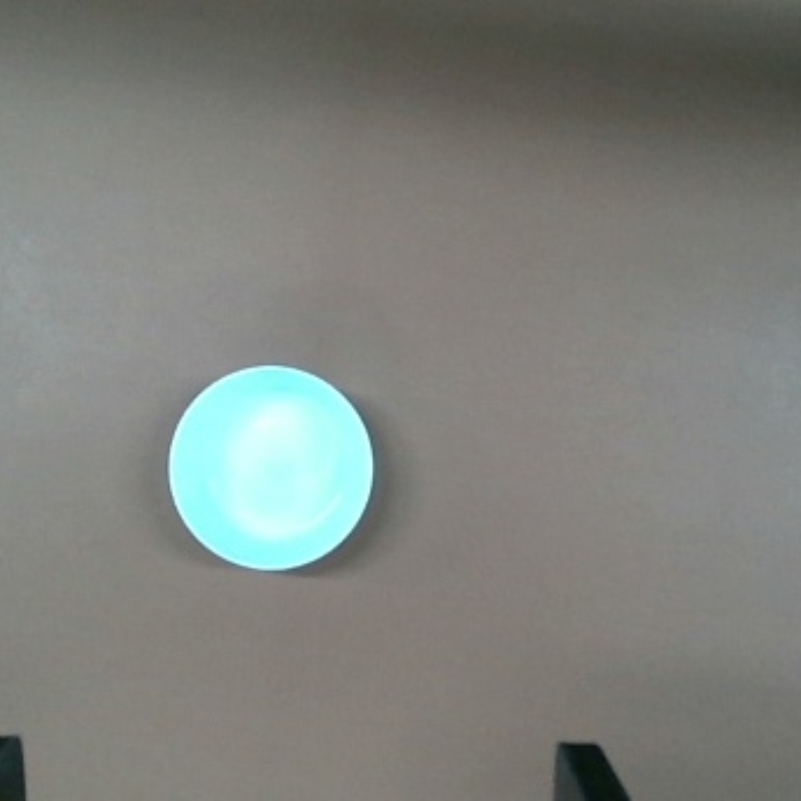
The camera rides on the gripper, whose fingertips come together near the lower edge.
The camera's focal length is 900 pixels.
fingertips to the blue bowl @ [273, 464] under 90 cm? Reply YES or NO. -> YES
